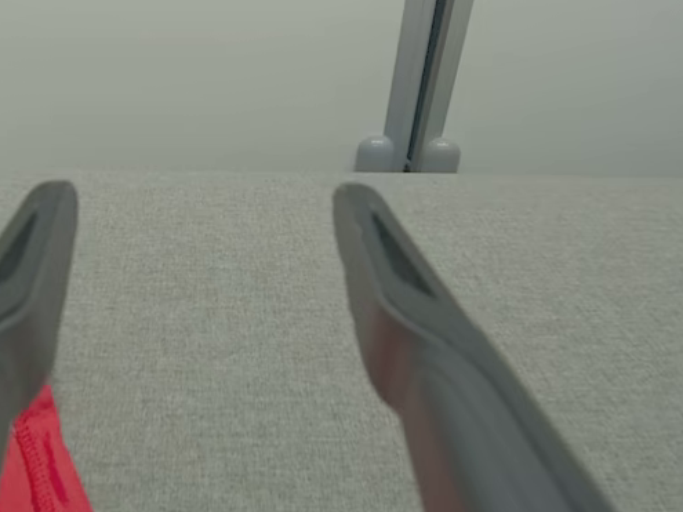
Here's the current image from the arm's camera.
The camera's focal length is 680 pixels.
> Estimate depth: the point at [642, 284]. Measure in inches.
14.0 inches
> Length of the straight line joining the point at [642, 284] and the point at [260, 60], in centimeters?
43.3 centimeters
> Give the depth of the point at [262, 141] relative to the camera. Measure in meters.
0.722 meters
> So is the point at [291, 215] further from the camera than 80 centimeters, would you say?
nope
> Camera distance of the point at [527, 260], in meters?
0.366 meters
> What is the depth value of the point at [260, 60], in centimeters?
66.2 centimeters
